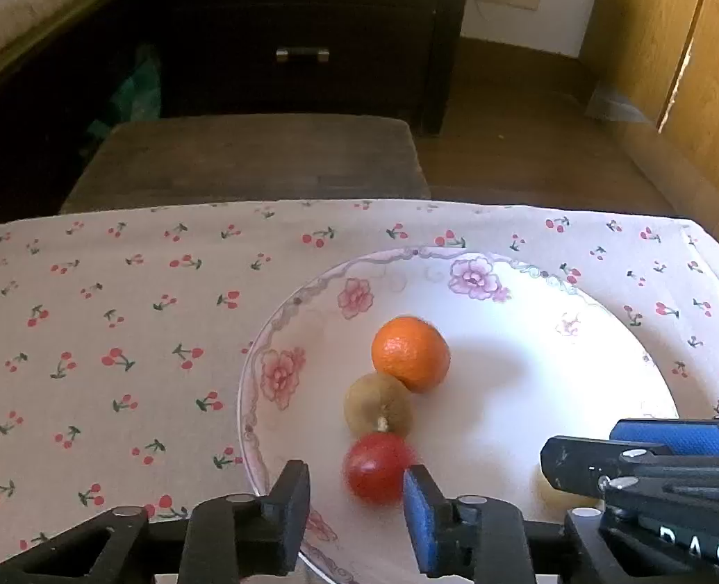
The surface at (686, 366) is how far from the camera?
10.2 inches.
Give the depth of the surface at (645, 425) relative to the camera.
6.6 inches.
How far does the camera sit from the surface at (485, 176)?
36.4 inches.
